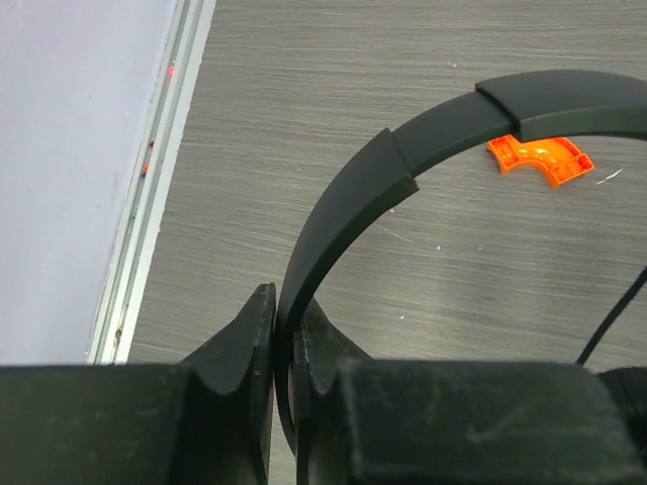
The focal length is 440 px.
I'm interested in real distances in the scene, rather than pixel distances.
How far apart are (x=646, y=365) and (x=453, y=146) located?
38.8cm

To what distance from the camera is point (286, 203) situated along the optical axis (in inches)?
17.70

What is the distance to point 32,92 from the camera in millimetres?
380

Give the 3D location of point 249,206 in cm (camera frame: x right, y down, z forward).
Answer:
(-7.9, -3.8, 45.6)

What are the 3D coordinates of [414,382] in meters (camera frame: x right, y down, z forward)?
(0.007, 0.011, 0.034)

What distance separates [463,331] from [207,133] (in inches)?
13.16

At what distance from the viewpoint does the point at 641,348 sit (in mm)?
376

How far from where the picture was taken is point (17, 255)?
0.390 m

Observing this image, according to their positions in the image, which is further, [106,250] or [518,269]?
[106,250]

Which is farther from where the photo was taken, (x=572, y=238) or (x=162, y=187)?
(x=162, y=187)

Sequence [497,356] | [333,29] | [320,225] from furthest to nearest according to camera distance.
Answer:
1. [333,29]
2. [497,356]
3. [320,225]

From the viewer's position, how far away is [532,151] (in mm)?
408

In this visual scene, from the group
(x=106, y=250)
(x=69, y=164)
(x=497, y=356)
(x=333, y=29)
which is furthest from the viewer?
(x=106, y=250)

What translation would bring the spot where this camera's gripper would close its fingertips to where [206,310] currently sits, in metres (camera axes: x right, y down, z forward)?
(-0.106, 0.051, 0.293)

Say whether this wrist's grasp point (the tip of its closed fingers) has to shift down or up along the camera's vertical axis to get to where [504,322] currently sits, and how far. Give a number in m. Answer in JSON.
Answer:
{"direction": "down", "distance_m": 0.052}

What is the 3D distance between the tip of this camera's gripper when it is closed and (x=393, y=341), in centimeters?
28.0

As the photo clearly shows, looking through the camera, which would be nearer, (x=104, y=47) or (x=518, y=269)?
(x=518, y=269)

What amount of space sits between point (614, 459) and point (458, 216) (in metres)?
0.405

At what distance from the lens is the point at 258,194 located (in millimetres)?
457

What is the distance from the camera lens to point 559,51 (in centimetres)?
43.5

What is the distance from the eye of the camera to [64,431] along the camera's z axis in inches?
1.15

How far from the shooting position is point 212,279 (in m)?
0.447

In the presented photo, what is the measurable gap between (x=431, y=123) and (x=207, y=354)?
0.069 m

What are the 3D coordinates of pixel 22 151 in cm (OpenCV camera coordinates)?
(-27.7, -8.4, 37.9)

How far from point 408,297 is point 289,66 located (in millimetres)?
280

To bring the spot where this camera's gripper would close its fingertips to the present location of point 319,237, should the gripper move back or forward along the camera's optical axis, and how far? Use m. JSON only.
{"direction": "back", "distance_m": 0.046}

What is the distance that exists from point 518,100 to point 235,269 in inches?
15.03
